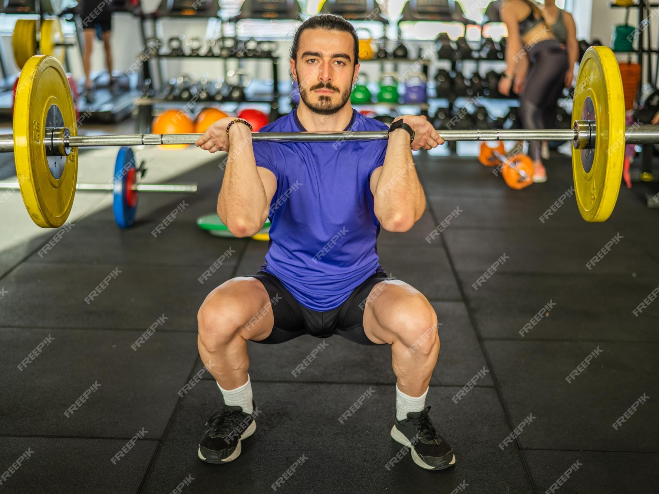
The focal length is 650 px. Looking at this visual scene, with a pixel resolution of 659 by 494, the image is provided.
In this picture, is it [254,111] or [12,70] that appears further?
[12,70]

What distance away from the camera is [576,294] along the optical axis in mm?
2720

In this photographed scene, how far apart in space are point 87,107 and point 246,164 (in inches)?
203

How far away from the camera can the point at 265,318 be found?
1.63m

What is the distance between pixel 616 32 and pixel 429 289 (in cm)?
372

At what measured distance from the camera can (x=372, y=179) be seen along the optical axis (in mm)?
1717

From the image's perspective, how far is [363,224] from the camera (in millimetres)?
1723

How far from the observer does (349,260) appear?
1.73 metres

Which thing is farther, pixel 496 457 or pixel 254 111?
pixel 254 111

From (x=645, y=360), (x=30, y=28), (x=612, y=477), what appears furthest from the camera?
(x=30, y=28)

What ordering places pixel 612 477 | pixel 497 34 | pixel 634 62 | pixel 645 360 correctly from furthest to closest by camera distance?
1. pixel 497 34
2. pixel 634 62
3. pixel 645 360
4. pixel 612 477

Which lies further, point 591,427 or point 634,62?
point 634,62

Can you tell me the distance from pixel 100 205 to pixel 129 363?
6.47ft

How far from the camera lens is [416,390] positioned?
165 cm

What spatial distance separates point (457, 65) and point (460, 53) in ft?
5.77

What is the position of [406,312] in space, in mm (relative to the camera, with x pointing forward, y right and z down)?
(1529, 181, 155)

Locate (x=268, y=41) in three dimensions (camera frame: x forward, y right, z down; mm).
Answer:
(5649, -529, -1790)

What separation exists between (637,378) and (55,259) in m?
2.52

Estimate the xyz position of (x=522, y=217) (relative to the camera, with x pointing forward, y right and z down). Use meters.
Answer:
(3.74, 1.11, -0.17)

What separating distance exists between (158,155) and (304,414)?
147 inches

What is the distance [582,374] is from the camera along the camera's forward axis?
211cm

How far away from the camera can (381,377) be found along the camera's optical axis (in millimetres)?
2090

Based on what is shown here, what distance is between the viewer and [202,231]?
11.5ft
